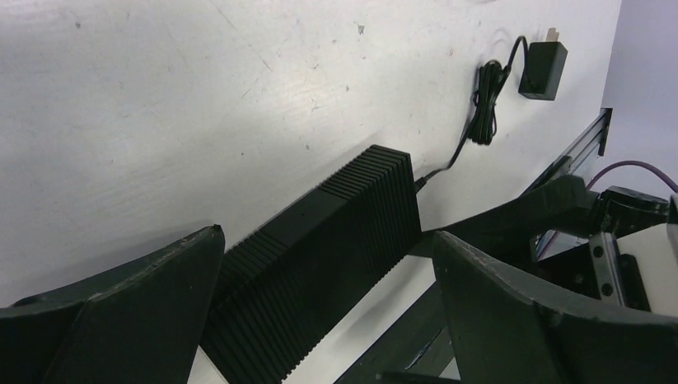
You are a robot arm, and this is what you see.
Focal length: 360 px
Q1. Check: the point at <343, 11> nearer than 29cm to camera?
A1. Yes.

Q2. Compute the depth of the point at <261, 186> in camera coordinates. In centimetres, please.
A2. About 16.9cm.

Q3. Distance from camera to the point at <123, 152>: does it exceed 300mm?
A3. No.

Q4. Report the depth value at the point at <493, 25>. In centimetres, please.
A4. About 28.5cm.

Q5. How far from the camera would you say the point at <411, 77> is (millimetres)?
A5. About 227mm.

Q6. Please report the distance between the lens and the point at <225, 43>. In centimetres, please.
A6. About 14.1cm.

